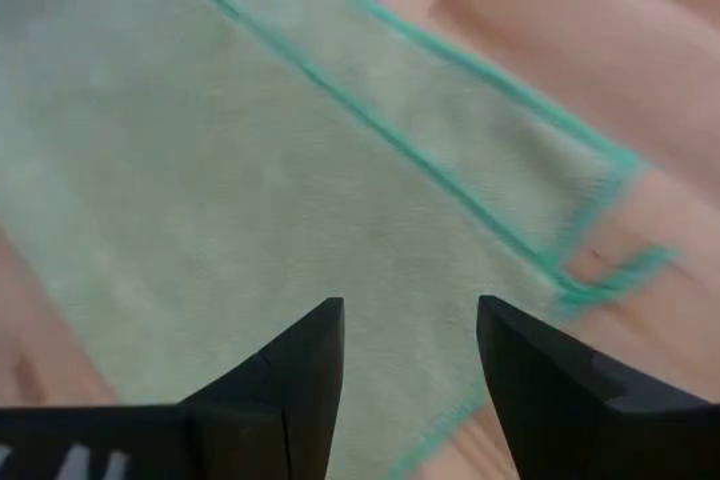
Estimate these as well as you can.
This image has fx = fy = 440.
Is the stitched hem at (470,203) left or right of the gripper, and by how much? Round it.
Something like 1 in to the right.
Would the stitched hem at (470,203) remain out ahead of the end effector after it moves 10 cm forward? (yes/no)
No
